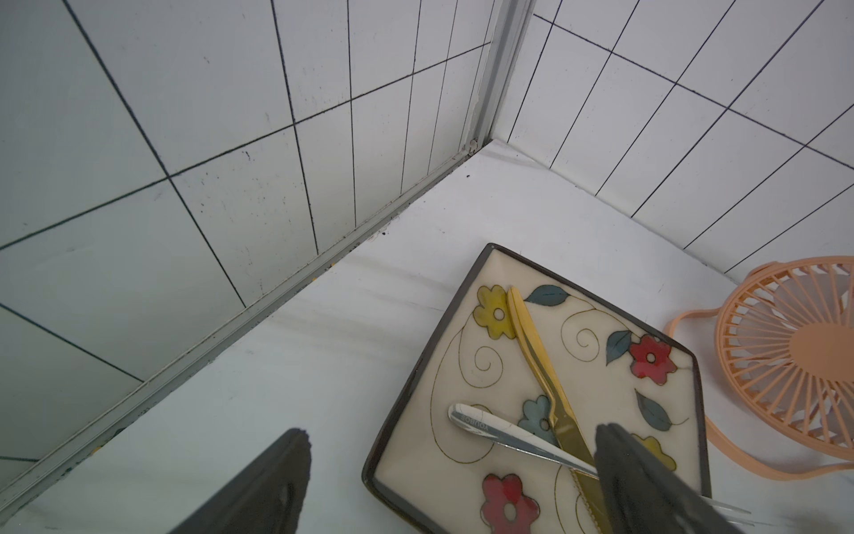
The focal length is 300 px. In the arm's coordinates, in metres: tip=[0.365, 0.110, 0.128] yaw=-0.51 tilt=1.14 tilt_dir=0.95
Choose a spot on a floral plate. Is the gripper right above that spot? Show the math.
Floral plate: pixel (596, 393)
Going straight down, the gripper lands at: (396, 471)
Offset right in the image ≈ 0.152 m
Offset up in the image ≈ 0.050 m
Image right, in the arm's axes = (cos(yaw), sin(yaw)) = (cos(-0.51), sin(-0.51)) = (0.873, -0.488)
Image up, in the arm's axes = (-sin(yaw), cos(yaw)) = (0.488, 0.873)
Move = offset right × image right + offset up × image up = 0.152 × (0.873, -0.488) + 0.050 × (0.488, 0.873) = (0.157, -0.031) m
New position = tip + move = (0.365, 0.110) + (0.157, -0.031) = (0.522, 0.079) m
Length of the move = √(0.157² + (-0.031)²) = 0.160 m
Lined up (within 0.02 m)? 0.160 ≥ 0.02, so no
